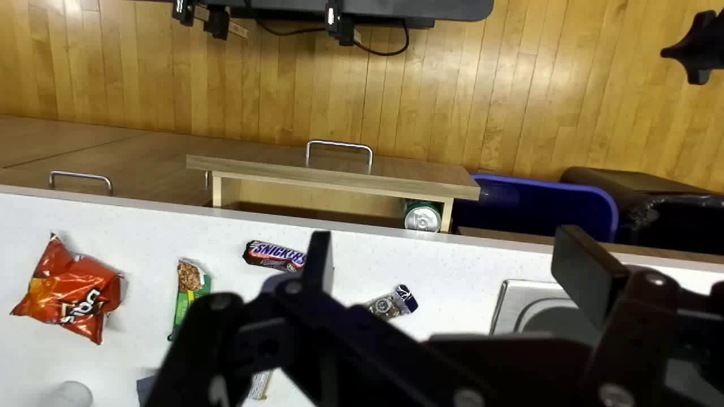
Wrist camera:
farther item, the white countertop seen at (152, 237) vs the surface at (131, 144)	The surface at (131, 144).
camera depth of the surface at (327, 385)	10 cm.
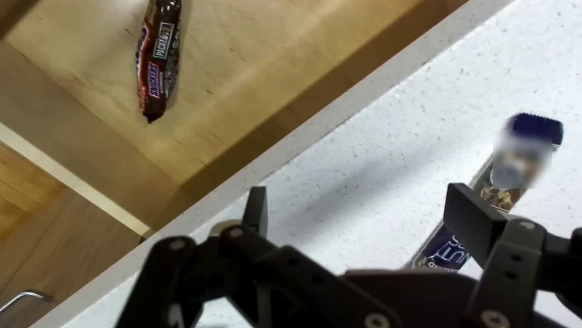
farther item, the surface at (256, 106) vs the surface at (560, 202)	The surface at (256, 106).
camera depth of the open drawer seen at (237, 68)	33 cm.
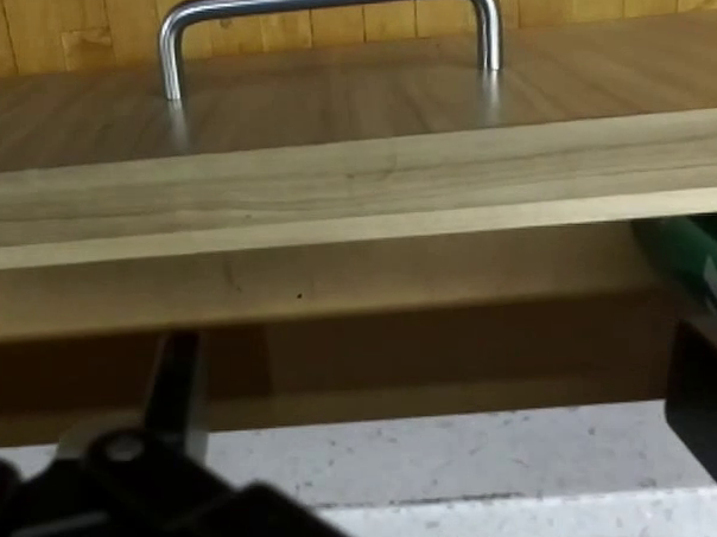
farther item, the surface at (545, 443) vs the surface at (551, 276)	The surface at (551, 276).
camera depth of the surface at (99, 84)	30 cm.
